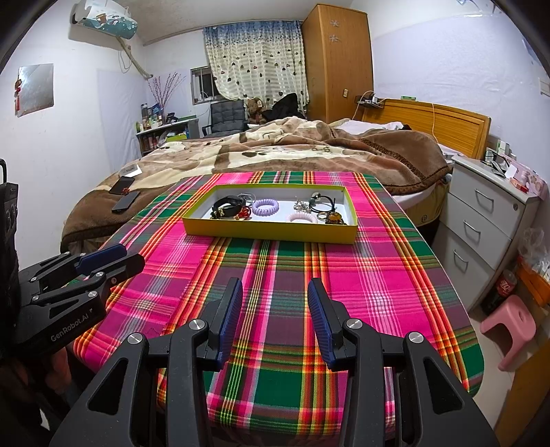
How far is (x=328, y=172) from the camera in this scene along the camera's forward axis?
57.9cm

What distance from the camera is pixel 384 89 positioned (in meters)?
1.493

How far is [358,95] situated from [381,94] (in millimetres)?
253

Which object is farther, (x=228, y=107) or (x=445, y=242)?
(x=228, y=107)

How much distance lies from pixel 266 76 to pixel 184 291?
9.417ft

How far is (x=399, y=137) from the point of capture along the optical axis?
32.69 inches

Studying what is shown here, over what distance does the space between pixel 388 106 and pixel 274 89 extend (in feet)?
5.066

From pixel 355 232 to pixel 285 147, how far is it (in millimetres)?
962

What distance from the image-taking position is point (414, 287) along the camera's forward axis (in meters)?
0.217

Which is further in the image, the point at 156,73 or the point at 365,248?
the point at 156,73

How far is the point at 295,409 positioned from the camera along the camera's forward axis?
0.122 m

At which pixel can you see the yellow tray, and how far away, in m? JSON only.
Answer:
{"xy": [267, 231], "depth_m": 0.312}

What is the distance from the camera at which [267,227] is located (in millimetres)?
307

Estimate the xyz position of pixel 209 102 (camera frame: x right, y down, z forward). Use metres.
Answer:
(-0.849, -1.707, 2.348)

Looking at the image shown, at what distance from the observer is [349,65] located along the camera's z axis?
1.562 metres

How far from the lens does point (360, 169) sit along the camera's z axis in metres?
0.751

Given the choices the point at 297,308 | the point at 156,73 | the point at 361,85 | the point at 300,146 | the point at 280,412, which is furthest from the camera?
the point at 156,73

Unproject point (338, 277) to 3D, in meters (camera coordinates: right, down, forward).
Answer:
(0.079, 0.057, 0.248)
